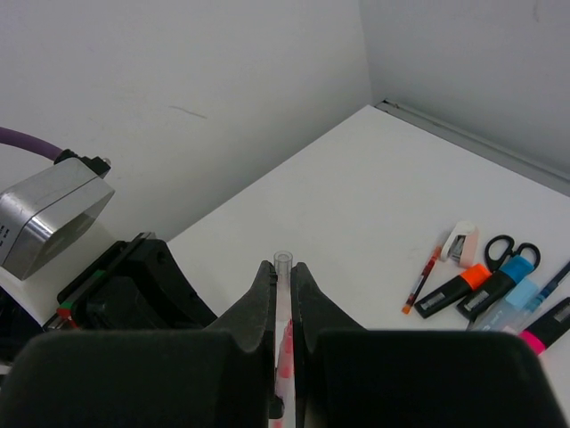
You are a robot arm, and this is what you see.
I need to know if the spot at (550, 216) is closer than 0.2 metres to the camera.
no
From this vantage point, how far off is the spot at (352, 259), in m?
0.548
Estimate the distance that separates the spot at (352, 259) and the spot at (550, 216). Measure in m.
0.287
The spot at (96, 105) vs the spot at (101, 269), which is nearer the lens?
spot at (101, 269)
Along the viewing direction, how far away is the spot at (409, 325), in m?
0.457
